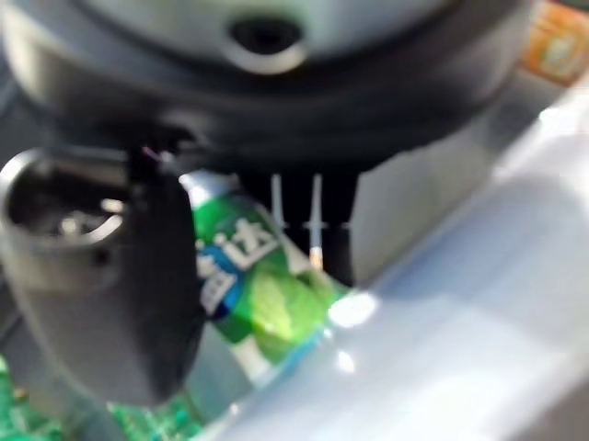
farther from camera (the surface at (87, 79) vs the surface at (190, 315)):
the surface at (190, 315)
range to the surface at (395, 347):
2.4 inches
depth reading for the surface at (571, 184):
2.6 inches
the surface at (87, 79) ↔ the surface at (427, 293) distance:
3.1 inches
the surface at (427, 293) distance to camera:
2.6 inches
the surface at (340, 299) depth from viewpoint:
3.3 inches
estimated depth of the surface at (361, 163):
2.7 inches
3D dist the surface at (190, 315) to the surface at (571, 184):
3.9 inches
